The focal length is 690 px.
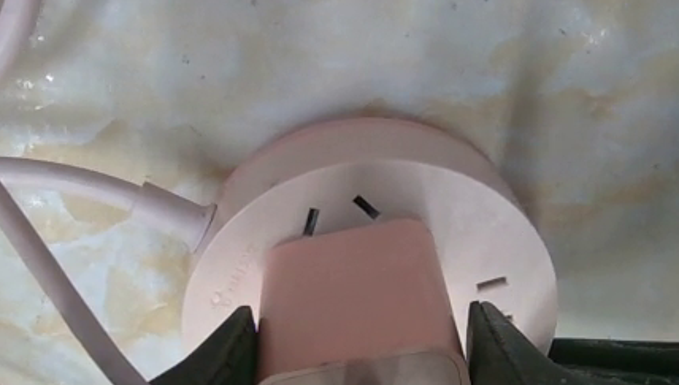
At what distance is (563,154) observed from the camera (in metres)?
0.195

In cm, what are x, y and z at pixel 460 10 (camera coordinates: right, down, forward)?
(3.2, -4.7, 18.0)

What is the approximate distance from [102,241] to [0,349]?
0.052 m

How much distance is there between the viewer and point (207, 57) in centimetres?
18.4

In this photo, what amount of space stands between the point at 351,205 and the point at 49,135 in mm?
88

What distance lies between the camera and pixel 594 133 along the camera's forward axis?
19.3 centimetres

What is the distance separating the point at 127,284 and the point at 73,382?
4.2 centimetres

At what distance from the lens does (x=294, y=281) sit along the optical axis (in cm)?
14.7

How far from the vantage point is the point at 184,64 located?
0.185m

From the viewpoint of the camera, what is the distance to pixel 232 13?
0.180m

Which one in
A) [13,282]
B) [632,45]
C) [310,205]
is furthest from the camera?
[13,282]

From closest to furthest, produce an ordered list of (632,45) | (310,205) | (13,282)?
(310,205) → (632,45) → (13,282)

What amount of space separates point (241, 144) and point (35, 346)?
0.310ft

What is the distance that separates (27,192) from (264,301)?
3.59 inches

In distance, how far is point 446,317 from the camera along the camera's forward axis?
13.3 centimetres

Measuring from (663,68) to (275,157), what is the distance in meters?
0.109

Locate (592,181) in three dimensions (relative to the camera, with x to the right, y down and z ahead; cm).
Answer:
(7.4, -0.3, 19.8)

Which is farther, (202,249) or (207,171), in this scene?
(207,171)

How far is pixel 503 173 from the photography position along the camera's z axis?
0.197m

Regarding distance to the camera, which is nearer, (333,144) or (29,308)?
(333,144)

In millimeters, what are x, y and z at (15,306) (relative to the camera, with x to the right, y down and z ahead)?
(-99, 35, 210)

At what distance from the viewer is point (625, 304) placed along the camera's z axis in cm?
21.4

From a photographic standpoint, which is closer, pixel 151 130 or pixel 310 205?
pixel 310 205
